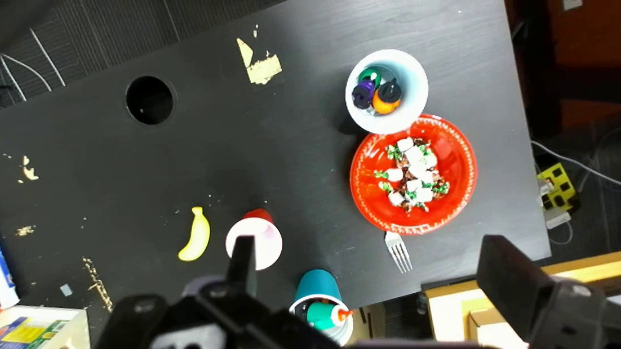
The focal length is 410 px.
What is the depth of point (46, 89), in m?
1.393
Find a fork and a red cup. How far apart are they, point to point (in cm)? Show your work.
Fork: pixel (398, 251), depth ≈ 68.6 cm
Red cup: pixel (264, 247), depth ≈ 65.4 cm
Difference across the image ≈ 22.2 cm
Depth difference = 68.6 - 65.4 = 3.2 cm
Total distance = sqrt(difference across the image^2 + depth difference^2) = sqrt(22.2^2 + 3.2^2) = 22.4 cm
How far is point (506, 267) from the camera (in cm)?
14.0
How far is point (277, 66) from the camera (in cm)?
60.7
